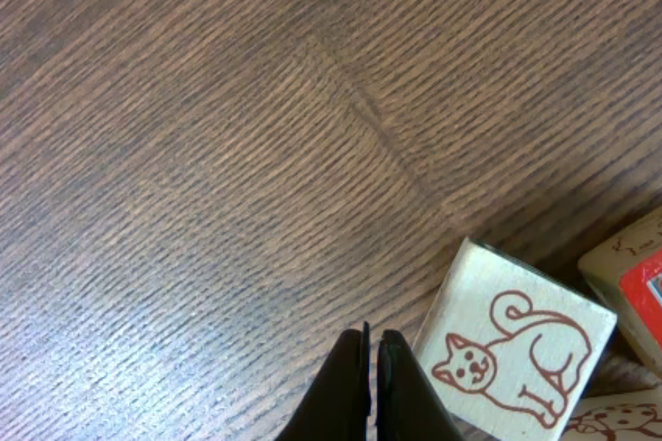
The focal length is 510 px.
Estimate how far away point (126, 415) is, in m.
0.135
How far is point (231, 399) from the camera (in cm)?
13.1
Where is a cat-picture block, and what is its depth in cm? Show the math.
Position in the image: (513, 335)
Endpoints: (430, 310), (581, 387)
Span in the image = √((581 - 430)² + (387 - 310)²) = 169 px
Actual span ≈ 3.0 cm
Depth = focal length · actual span / span in the image = 510 · 3.0 / 169 = 9.1 cm
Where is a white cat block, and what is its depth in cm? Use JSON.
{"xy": [637, 419], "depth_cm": 10.1}
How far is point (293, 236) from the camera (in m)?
0.132
